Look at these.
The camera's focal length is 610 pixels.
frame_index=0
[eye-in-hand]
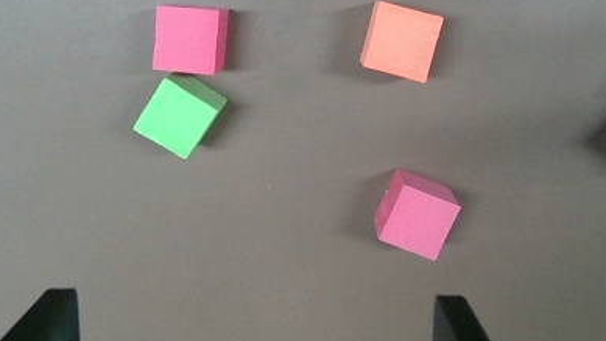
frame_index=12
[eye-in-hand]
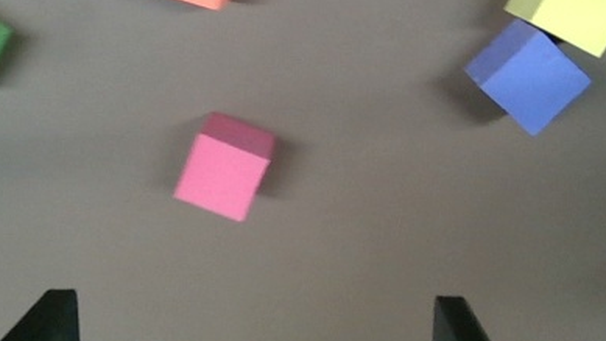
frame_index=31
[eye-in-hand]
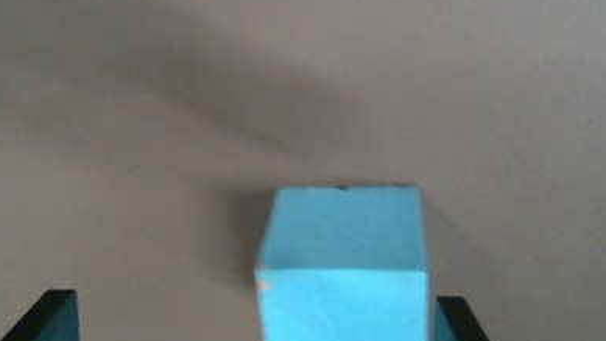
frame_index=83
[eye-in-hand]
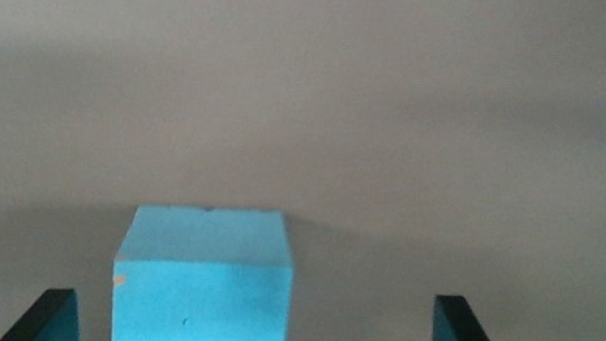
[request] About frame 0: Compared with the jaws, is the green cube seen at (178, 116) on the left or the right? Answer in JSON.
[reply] {"answer": "left"}
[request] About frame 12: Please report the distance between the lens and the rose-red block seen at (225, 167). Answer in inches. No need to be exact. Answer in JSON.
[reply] {"answer_in": 19}
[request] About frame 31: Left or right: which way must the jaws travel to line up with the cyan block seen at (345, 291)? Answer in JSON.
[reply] {"answer": "right"}
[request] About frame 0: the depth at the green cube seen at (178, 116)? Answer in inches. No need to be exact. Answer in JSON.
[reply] {"answer_in": 23}
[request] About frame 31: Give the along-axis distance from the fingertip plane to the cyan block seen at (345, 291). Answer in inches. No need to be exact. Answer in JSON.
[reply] {"answer_in": 2}
